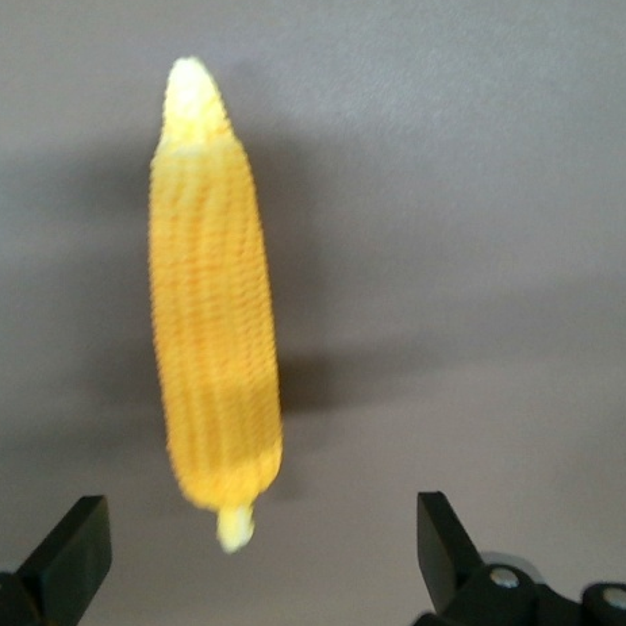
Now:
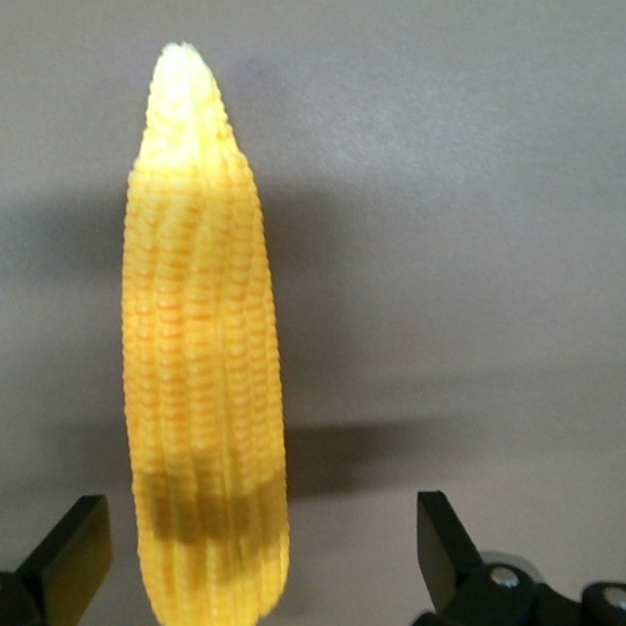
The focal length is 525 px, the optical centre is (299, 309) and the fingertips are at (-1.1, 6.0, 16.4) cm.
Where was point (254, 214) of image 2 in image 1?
[248, 189]
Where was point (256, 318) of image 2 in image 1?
[252, 267]
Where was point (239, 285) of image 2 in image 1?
[239, 244]
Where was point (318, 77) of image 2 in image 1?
[298, 68]
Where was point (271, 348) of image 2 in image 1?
[264, 290]
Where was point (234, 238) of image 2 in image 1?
[233, 208]
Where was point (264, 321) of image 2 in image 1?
[258, 269]
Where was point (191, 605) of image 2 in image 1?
[208, 480]
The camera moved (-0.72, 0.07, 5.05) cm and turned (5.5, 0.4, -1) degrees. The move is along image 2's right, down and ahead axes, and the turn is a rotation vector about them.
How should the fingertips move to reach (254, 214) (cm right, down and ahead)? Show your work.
In image 1: (248, 189)
Lens distortion: small
With the camera's turn undone = (248, 189) rotated by (-5.5, -0.4, 1) degrees = (247, 240)
Parallax in y = 240 - 214 = 26 px
Pixels from centre = 240 - 309 = -69 px
Depth = (focal length * move down - pixels from centre * move ahead) / parallax = (525 * 0.07 - (-69) * 5.05) / 26 = (36.75 - (-348.45)) / 26 = 385.2 / 26 = 14.8 cm
Right of the camera = (x - centre x) * depth / focal length = (254 - 299) * 14.8 / 525 = -1.3 cm
Down from the camera = (y - centre y) * depth / focal length = (214 - 309) * 14.8 / 525 = -2.7 cm
Offset = (right, down, depth) - fingertips = (-1.3, -2.7, 14.8) - (-1.1, 6.0, 16.4) = (-0.2, -8.7, -1.6) cm
Between the fingers? no
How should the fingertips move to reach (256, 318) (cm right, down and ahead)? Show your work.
In image 1: (252, 267)
Lens distortion: small
With the camera's turn undone = (252, 267) rotated by (-5.5, -0.4, 1) degrees = (249, 317)
Parallax in x = 249 - 256 = -7 px, too small to triangulate
Depth: about 15.2 cm
Right of the camera = (x - centre x) * depth / focal length = (256 - 299) * 15.2 / 525 = -1.2 cm
Down from the camera = (y - centre y) * depth / focal length = (318 - 309) * 15.2 / 525 = 0.3 cm
Offset = (right, down, depth) - fingertips = (-1.2, 0.3, 15.2) - (-1.1, 6.0, 16.4) = (-0.1, -5.7, -1.2) cm
Between the fingers? no
